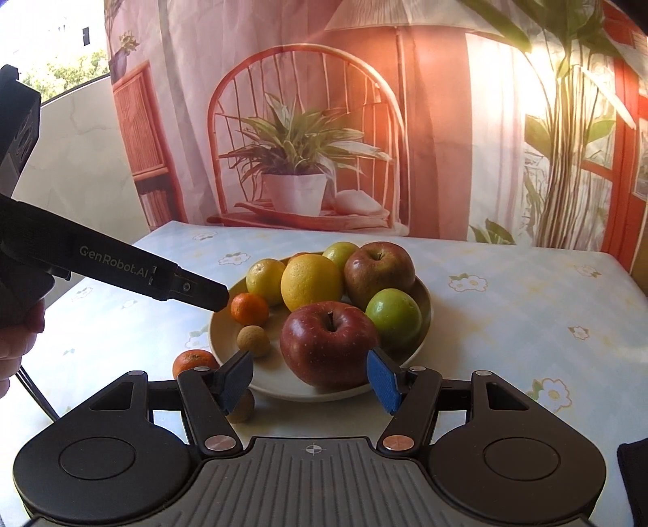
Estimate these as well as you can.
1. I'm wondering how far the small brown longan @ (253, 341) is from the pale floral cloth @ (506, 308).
roughly 9.5 in
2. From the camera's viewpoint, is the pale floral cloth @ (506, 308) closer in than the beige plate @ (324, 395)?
no
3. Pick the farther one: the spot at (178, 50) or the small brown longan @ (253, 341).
the spot at (178, 50)
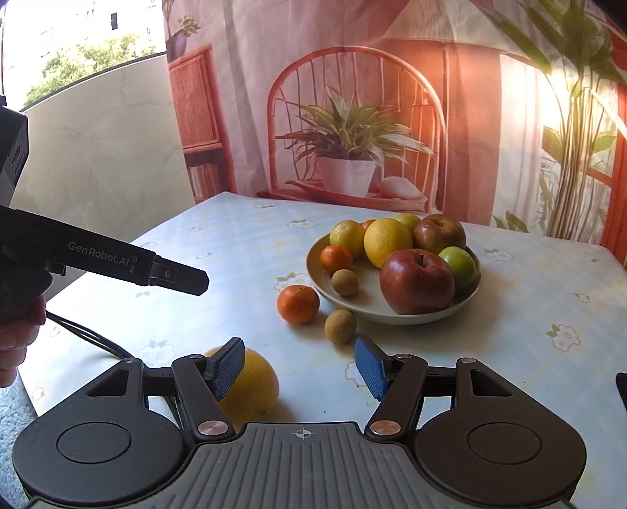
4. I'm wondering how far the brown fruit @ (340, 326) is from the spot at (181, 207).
roughly 39.2 in
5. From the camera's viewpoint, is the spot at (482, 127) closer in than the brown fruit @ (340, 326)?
no
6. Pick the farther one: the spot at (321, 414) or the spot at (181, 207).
the spot at (181, 207)
